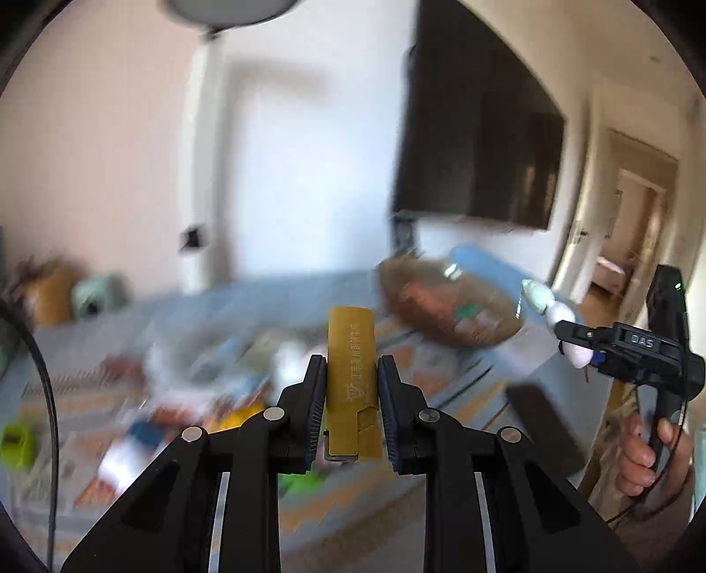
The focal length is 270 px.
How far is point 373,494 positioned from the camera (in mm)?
201

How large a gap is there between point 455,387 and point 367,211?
15.17 inches

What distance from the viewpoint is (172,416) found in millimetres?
204

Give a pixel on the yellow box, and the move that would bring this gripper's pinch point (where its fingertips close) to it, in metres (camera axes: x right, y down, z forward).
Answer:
[352,379], offset (0.001, 0.001, -0.021)

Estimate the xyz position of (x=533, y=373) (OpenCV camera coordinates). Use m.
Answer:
(0.307, 0.134, 0.368)

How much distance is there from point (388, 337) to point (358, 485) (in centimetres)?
24.9

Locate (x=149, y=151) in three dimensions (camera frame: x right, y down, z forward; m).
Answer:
(-0.305, -0.216, 0.286)

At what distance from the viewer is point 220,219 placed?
0.406m

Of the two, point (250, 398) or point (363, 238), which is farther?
point (363, 238)

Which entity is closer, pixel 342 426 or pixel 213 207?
pixel 342 426

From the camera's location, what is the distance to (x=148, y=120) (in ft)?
0.850

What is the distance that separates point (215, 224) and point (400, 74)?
0.474m

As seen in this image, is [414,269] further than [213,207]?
Yes

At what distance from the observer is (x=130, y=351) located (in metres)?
0.288

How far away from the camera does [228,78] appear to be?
0.961ft

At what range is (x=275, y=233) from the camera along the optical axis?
18.57 inches

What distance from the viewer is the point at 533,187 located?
72.6 cm

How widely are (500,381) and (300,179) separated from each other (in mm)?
469
